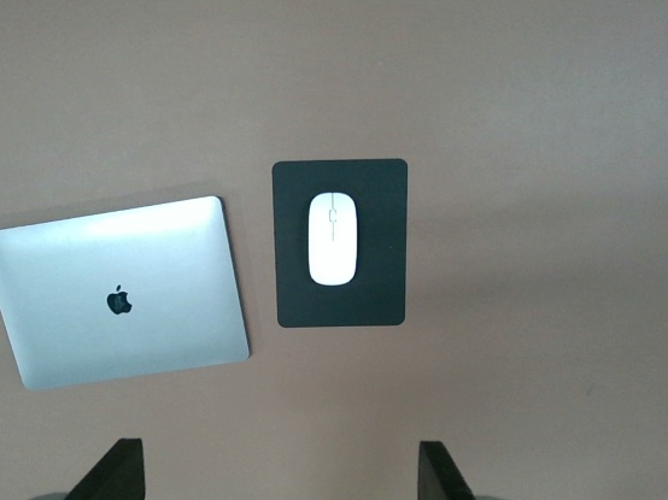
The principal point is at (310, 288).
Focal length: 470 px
Q1. With the camera at the origin and axes x right, y down, z forward, what are the coordinates of the silver laptop in mm?
A1. [-238, 8, 590]

Q2. Estimate the camera-relative 3D coordinates of the smooth white mouse. Units: mm. Axes: x right, y down, z forward.
A2. [26, -94, 561]

